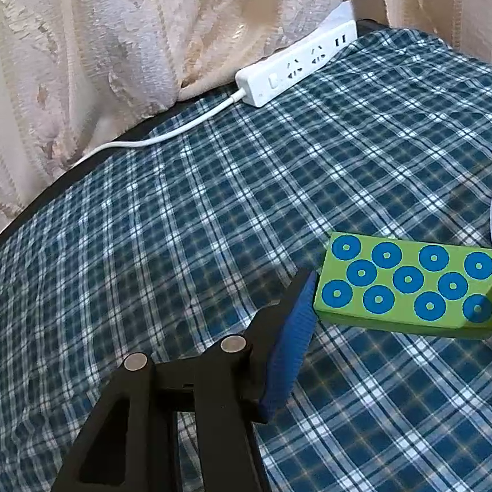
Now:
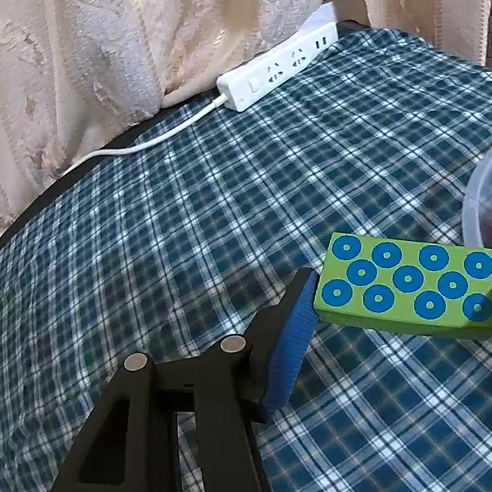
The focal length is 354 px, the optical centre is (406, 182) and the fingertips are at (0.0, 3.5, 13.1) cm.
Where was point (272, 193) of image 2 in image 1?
[293, 190]
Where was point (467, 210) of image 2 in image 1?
out of view
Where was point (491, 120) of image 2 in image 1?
out of view
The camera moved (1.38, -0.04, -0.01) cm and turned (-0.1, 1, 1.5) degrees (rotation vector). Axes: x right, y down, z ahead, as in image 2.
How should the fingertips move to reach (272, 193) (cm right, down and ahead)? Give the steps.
In image 1: (293, 190)
Lens distortion: too large to triangulate
Estimated depth ≈ 28.1 cm
Right of the camera ≈ -11.1 cm
Down from the camera ≈ 1.0 cm
From the fingertips = (right, down, depth) - fingertips = (-11.1, 1.0, 28.1) - (0.0, 3.5, 13.1) = (-11.1, -2.5, 15.0) cm
Between the fingers? no
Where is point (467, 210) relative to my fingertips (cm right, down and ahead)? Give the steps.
In image 1: out of view, so can't triangulate
Estimated depth ≈ 21.5 cm
Right of the camera = (x - centre x) * depth / focal length = (467 - 406) * 21.5 / 354 = 3.7 cm
Down from the camera = (y - centre y) * depth / focal length = (210 - 182) * 21.5 / 354 = 1.7 cm
From the fingertips = (right, down, depth) - fingertips = (3.7, 1.7, 21.5) - (0.0, 3.5, 13.1) = (3.7, -1.8, 8.4) cm
Between the fingers? no
